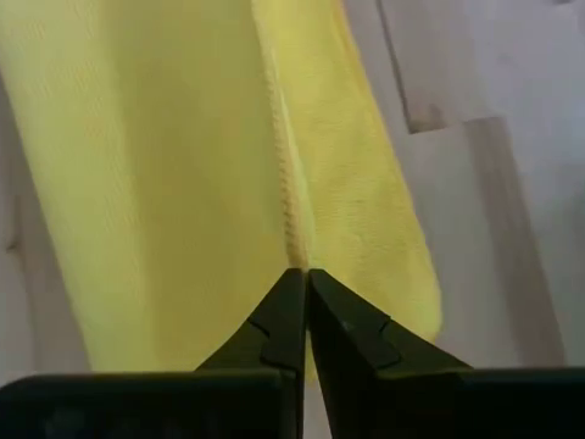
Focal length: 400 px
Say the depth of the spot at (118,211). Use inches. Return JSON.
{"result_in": 6.3}
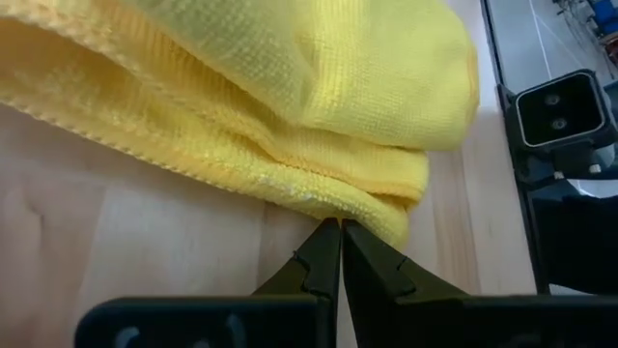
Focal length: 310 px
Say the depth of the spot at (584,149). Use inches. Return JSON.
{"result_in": 7.5}
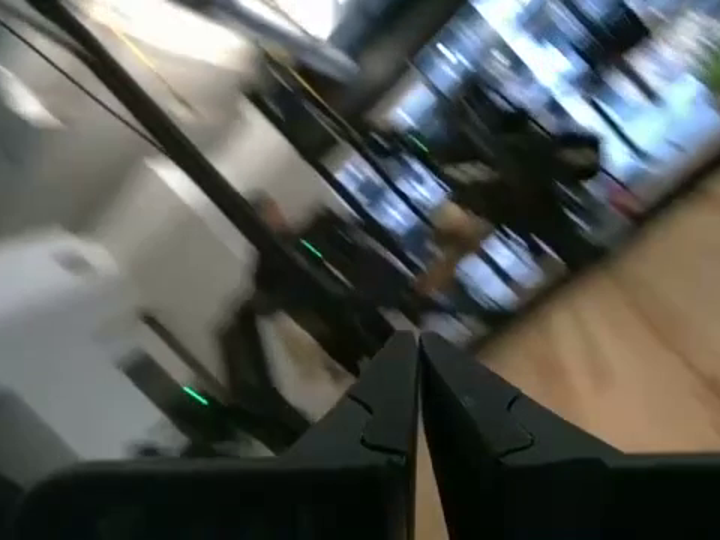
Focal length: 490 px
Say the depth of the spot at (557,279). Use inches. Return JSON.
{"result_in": 29.4}
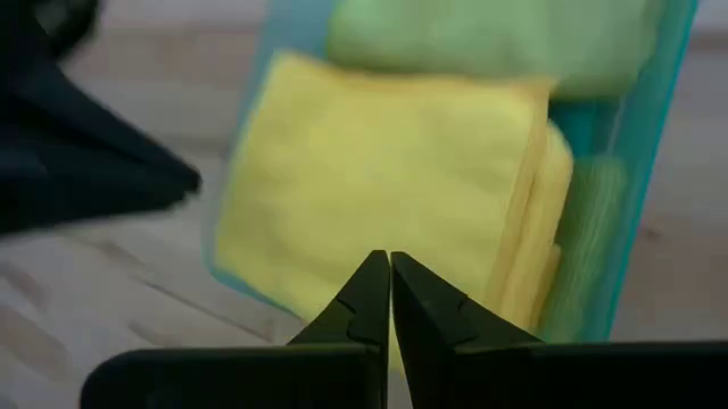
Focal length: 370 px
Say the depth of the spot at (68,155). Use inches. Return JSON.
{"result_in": 4.3}
